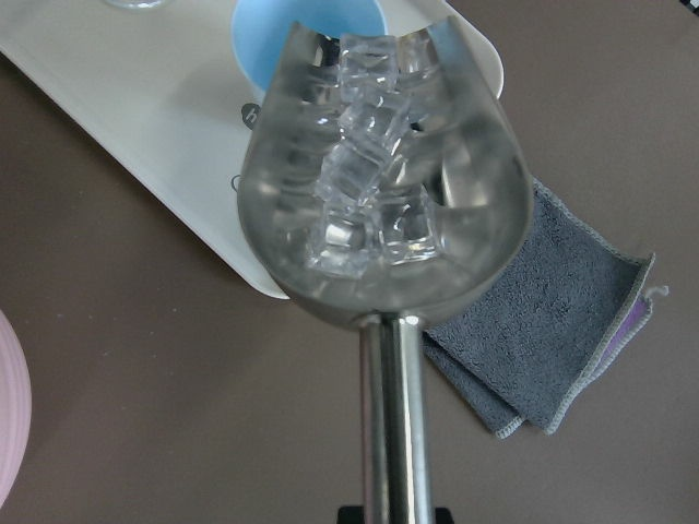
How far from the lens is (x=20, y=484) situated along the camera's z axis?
0.286 m

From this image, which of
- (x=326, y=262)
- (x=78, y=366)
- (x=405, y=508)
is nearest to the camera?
(x=405, y=508)

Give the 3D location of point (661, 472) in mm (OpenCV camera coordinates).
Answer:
(196, 134, 318)

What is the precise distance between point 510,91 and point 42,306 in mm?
327

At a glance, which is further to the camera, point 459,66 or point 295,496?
point 295,496

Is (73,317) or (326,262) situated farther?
(73,317)

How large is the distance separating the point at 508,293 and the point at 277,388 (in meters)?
0.154

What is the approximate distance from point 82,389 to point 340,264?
0.792 feet

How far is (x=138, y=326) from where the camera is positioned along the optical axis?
0.993 ft

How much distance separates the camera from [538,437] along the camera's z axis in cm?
31.4

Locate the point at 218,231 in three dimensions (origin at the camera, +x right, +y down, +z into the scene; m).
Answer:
(-0.081, -0.017, 0.311)

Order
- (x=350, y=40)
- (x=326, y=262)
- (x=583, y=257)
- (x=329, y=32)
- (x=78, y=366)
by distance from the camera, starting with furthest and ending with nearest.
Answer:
(x=583, y=257) → (x=78, y=366) → (x=329, y=32) → (x=350, y=40) → (x=326, y=262)

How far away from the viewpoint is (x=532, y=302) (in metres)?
0.318

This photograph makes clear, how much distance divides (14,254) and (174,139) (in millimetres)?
117

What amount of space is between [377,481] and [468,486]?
242mm

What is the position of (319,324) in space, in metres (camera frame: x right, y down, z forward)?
(-0.019, 0.040, 0.311)

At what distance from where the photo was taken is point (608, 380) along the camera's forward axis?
0.322 metres

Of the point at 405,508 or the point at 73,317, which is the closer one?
the point at 405,508

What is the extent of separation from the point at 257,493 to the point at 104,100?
259 millimetres

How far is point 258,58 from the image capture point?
25.0 centimetres

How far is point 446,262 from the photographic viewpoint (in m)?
0.128

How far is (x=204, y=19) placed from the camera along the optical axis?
331 millimetres

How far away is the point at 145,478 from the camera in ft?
0.960
